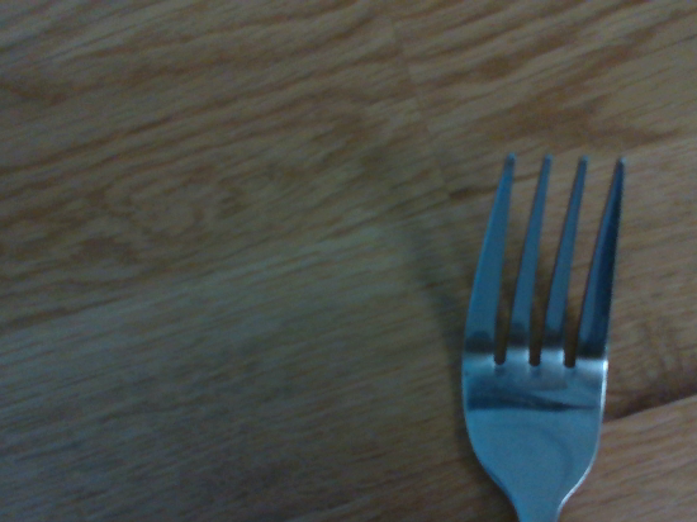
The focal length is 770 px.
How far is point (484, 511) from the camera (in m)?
0.14
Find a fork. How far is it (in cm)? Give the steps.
Pixel: (532, 417)
Edge pixels: (463, 374), (605, 386)
Apparent size = √((605 - 463)² + (386 - 374)²) = 143 px
Actual size ≈ 2.7 cm
Depth = focal length × actual size / apparent size = 770 × 2.7 / 143 = 14.5 cm
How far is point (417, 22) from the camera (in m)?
0.16
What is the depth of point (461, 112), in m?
0.15
